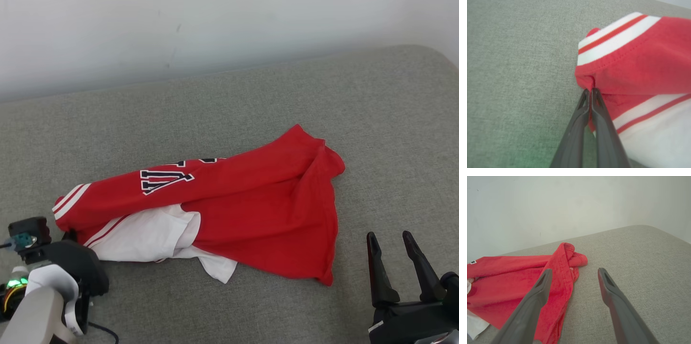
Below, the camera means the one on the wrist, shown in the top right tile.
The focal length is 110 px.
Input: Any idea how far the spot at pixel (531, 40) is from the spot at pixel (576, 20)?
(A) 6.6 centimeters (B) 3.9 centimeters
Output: A
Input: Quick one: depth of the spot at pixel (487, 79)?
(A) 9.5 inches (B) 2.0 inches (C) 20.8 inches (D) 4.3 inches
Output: D
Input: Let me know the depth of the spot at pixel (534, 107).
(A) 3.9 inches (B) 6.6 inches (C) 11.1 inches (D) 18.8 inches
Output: A
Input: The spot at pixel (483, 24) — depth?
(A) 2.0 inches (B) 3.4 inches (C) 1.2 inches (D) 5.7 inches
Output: D
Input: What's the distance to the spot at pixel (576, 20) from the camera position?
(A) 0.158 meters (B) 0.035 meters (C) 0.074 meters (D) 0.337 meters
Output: A
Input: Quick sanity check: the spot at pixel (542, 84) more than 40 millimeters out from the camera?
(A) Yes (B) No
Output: A
